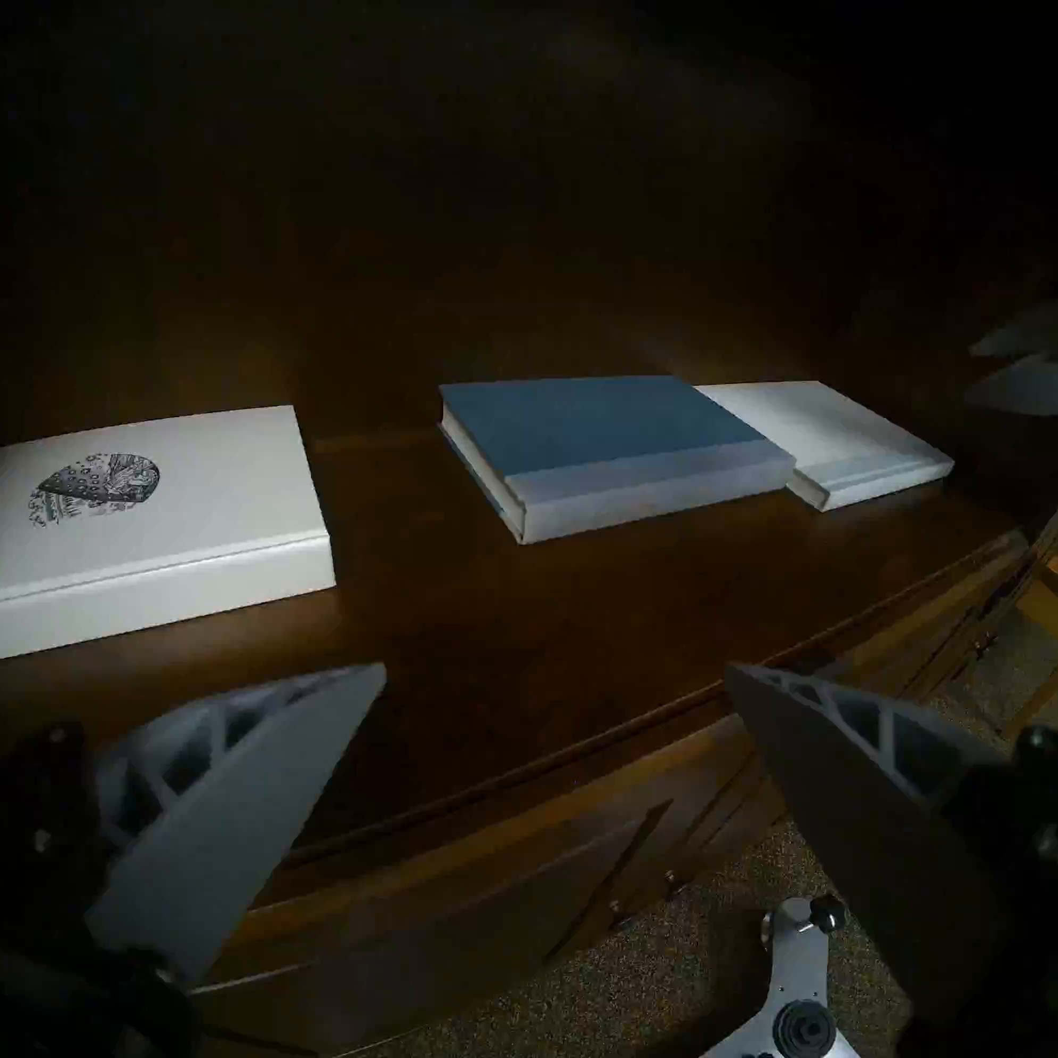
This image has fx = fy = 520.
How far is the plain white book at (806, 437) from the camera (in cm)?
50.0
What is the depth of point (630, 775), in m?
0.22
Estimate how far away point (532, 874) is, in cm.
24.4
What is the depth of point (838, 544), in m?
0.37
